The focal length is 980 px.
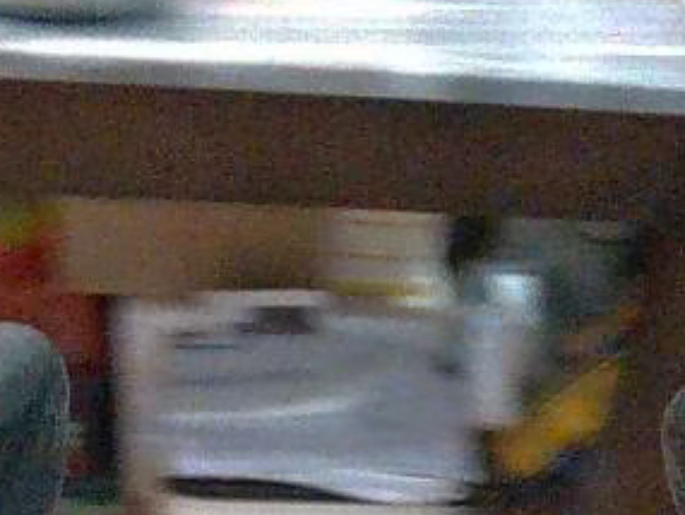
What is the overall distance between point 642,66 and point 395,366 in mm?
568

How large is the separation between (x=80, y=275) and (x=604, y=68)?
69.8 cm

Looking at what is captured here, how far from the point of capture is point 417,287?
1.170 m

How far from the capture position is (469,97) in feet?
1.709

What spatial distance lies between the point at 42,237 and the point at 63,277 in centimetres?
5.9

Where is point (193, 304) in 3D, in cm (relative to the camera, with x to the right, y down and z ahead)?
(-16.6, 5.3, 108.1)

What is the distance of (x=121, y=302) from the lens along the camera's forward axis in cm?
110.9

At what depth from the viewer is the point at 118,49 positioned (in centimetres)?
50.3

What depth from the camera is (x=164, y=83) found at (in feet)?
1.653

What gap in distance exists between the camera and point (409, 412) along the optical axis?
39.27 inches

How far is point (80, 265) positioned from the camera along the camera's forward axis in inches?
42.26

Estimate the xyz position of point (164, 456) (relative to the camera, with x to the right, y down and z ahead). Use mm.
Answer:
(-168, 188, 909)

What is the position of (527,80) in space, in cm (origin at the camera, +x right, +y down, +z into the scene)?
(9.6, -9.1, 51.8)

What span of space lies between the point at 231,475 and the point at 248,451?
3.0 cm

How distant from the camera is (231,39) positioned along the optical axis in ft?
1.748

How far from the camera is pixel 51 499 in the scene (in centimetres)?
9.4
